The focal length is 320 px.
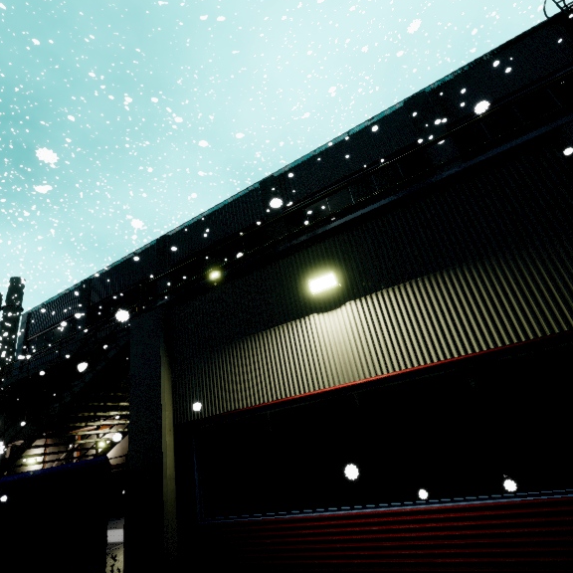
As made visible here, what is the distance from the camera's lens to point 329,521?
4170mm

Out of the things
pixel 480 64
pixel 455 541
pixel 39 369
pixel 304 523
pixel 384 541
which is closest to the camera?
pixel 455 541

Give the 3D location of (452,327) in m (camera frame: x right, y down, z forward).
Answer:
(2.17, 0.55, 4.23)

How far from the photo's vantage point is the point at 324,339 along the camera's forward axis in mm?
4993

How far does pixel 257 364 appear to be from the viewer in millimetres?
5417

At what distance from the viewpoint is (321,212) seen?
15.7 meters

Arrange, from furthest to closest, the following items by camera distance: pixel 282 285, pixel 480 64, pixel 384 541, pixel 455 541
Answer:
pixel 480 64 → pixel 282 285 → pixel 384 541 → pixel 455 541

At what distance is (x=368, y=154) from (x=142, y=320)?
13013mm

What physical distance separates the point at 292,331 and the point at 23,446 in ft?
27.4

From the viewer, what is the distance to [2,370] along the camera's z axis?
1885 cm

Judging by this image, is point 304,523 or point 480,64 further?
point 480,64

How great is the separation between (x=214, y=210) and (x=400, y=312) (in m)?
16.6

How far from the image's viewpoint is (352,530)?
4.02m

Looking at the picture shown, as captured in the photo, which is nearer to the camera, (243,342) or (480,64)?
(243,342)

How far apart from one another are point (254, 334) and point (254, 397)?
1.06m

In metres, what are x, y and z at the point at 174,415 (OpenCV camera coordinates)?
(-2.13, 2.45, 5.91)

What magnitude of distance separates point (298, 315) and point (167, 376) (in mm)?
2953

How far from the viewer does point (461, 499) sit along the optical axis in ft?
12.1

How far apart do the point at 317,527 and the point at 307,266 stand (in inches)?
151

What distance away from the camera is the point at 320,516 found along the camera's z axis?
4239 mm

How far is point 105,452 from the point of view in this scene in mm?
10556

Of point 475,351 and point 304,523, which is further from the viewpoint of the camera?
point 304,523

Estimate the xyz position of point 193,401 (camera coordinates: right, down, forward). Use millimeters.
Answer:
(-1734, 2137, 5807)
